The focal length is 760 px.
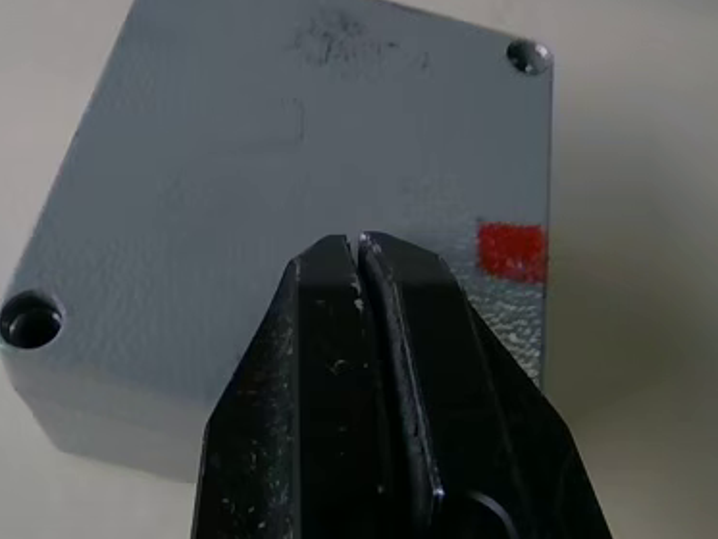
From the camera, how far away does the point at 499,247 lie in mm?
113

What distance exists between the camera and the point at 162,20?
0.118 meters

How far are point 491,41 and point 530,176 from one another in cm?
2.8

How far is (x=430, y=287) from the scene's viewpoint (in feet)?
0.266

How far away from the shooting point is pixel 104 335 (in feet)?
0.306

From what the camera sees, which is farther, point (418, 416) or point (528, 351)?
point (528, 351)

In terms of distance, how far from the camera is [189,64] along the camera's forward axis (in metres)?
0.115

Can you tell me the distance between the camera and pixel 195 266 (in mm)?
101

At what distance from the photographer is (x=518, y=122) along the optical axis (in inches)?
4.91

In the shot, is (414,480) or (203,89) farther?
(203,89)

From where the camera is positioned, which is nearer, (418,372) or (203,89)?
(418,372)

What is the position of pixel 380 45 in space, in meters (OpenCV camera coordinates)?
(0.003, -0.038, 0.126)

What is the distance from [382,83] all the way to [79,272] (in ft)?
0.186

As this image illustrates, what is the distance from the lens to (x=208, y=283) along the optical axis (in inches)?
3.92

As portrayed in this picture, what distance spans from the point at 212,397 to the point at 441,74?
0.066m

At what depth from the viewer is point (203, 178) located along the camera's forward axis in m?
0.107

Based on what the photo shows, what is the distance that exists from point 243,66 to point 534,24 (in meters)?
0.115

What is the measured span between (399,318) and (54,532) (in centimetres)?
9.1

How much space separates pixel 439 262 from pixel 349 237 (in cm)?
1.9

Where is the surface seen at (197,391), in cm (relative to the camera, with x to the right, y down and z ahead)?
(-2.0, 1.5, 9.3)

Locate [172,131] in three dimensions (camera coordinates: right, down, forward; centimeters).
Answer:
(-2.8, -2.0, 10.9)
